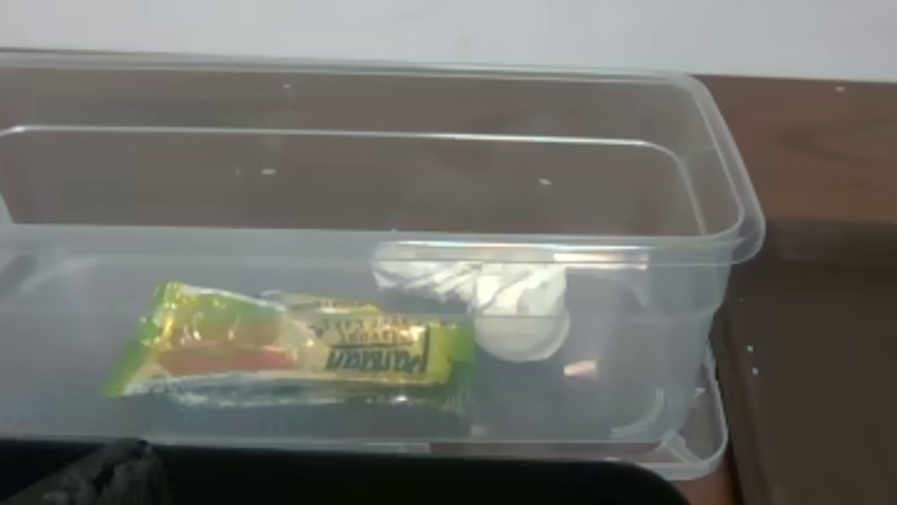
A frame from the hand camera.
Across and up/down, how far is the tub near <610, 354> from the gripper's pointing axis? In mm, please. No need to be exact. right 24 / down 97
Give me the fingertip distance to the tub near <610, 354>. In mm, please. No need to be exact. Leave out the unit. 180
